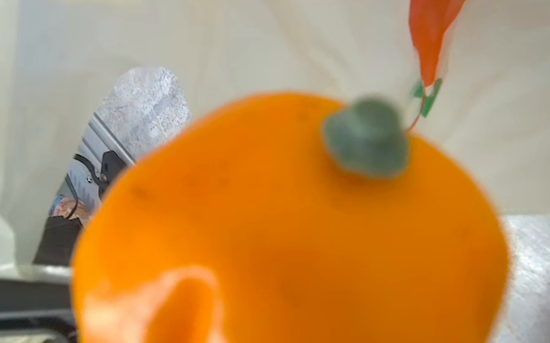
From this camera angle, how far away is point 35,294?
8.6cm

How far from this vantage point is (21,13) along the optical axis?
78 millimetres

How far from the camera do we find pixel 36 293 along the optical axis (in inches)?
3.39

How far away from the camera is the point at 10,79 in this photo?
0.260ft

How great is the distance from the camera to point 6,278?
89 millimetres
